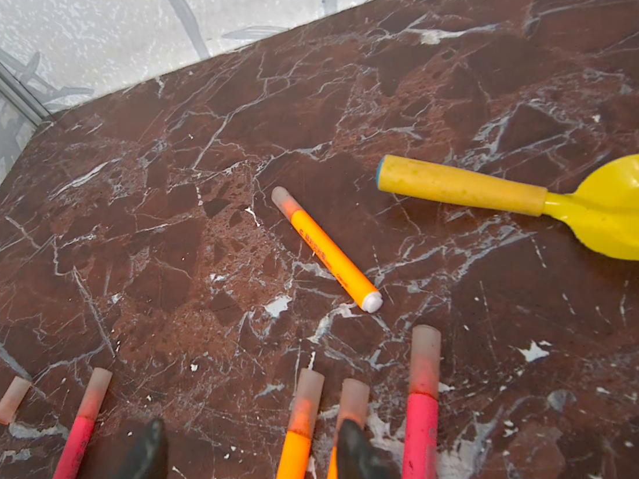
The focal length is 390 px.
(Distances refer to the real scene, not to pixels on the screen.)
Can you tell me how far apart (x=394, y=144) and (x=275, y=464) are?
9.66 inches

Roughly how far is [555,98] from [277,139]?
22.9 cm

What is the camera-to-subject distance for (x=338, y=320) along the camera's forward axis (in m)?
0.28

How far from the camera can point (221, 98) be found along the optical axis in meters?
0.47

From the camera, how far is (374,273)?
0.29 metres

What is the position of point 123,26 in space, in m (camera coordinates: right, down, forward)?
(-0.306, -0.312, 0.549)

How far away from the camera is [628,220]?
25.8 centimetres

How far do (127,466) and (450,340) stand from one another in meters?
0.21

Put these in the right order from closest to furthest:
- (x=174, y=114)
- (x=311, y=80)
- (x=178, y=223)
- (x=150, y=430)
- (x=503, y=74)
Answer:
(x=150, y=430) → (x=503, y=74) → (x=178, y=223) → (x=311, y=80) → (x=174, y=114)

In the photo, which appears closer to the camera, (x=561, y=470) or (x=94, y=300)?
(x=561, y=470)

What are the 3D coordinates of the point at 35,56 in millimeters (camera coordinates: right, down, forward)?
(-498, -301, 590)

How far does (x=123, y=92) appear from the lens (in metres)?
0.58

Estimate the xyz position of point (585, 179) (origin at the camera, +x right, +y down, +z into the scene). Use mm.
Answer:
(165, -38, 285)

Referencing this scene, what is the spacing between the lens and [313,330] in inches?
11.16

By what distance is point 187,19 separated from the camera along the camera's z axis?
537 millimetres

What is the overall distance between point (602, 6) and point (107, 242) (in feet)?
1.63

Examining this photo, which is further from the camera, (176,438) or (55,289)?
(55,289)

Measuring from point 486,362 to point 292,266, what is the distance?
14.1 centimetres

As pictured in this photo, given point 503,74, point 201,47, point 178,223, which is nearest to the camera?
point 503,74

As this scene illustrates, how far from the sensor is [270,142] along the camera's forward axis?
40.1 centimetres

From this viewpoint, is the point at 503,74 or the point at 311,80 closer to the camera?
the point at 503,74

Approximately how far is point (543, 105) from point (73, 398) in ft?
1.43

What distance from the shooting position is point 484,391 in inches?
9.39
